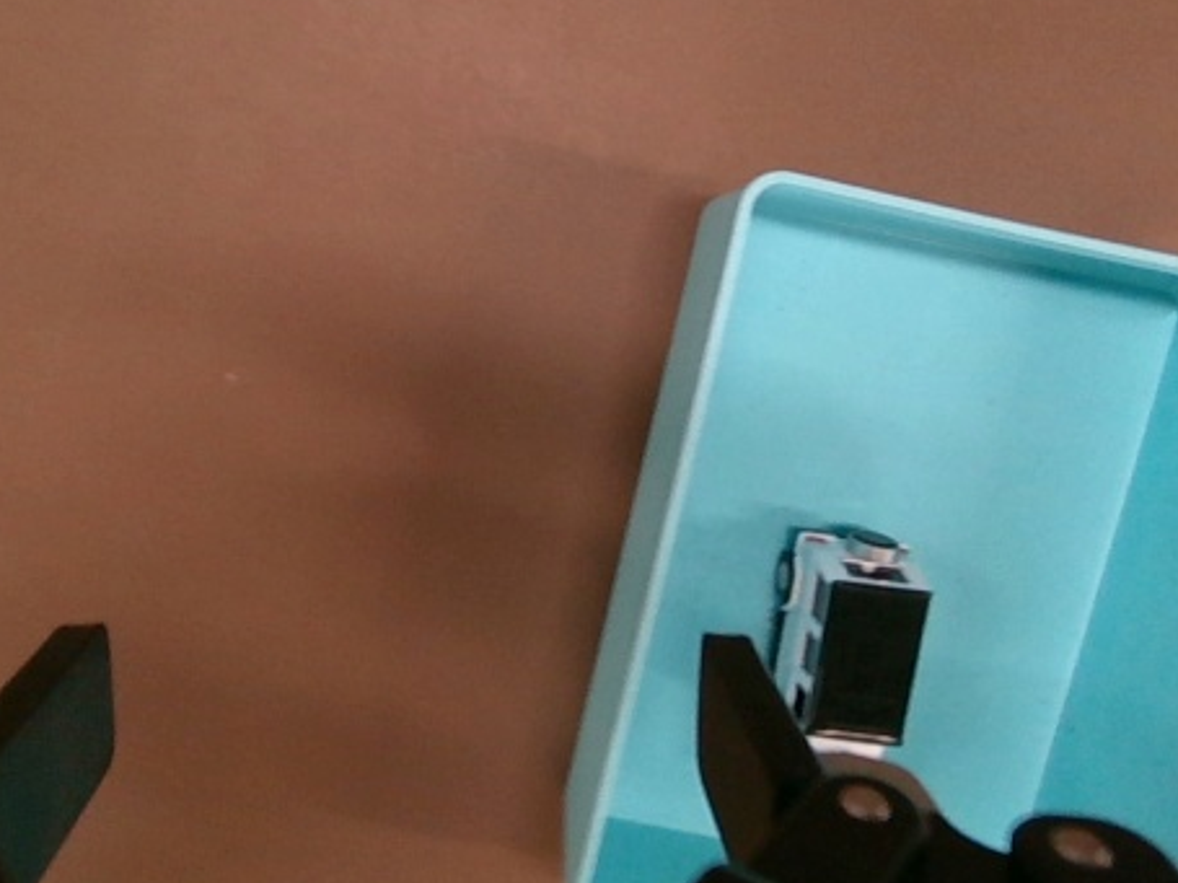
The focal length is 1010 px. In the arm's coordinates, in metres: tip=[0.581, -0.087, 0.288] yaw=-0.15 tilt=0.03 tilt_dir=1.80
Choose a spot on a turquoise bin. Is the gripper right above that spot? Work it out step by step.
Turquoise bin: pixel (1062, 413)
Spot straight below the gripper: (457, 366)
Offset right in the picture ≈ 0.277 m
Offset up in the picture ≈ -0.027 m
Picture right, in the arm's axes = (cos(yaw), sin(yaw)) = (cos(-0.15), sin(-0.15)) = (0.989, -0.149)
Picture up, in the arm's axes = (-sin(yaw), cos(yaw)) = (0.149, 0.989)
Move = offset right * picture right + offset up * picture up = 0.277 * (0.989, -0.149) + (-0.027) * (0.149, 0.989) = (0.270, -0.068) m
New position = tip + move = (0.581, -0.087) + (0.270, -0.068) = (0.851, -0.155) m
Length of the move = sqrt(0.270^2 + (-0.068)^2) = 0.278 m
Lined up (within 0.02 m)? 0.278 >= 0.02, so no
